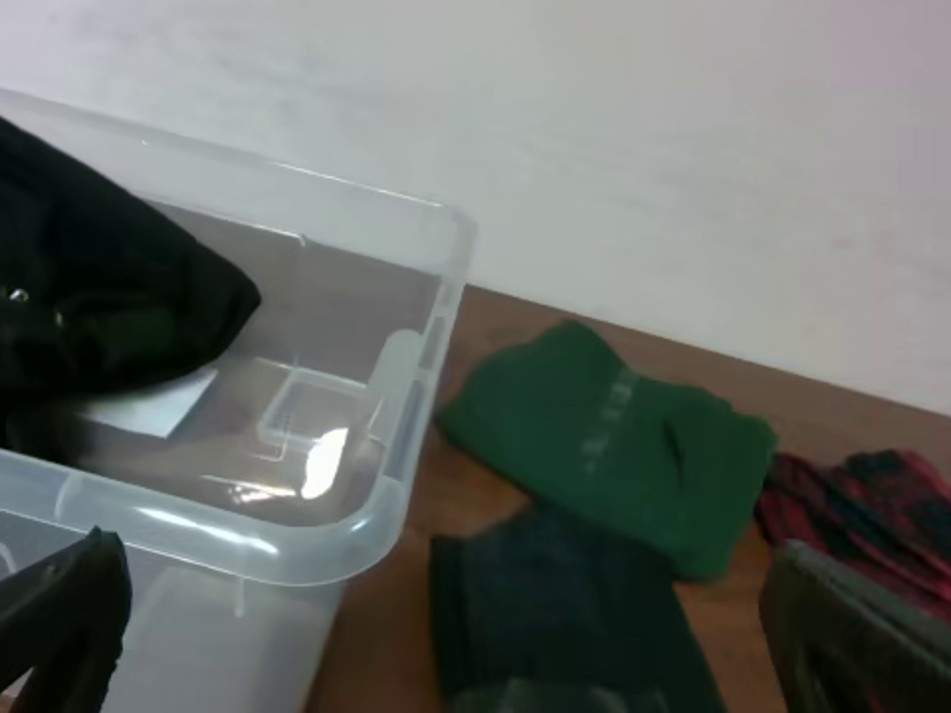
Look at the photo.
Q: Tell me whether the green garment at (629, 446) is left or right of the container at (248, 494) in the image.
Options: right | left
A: right
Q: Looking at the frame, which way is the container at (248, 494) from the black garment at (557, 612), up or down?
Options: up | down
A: up
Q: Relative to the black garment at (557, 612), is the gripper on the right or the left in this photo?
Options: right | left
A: left
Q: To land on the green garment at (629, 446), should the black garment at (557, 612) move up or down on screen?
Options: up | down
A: up
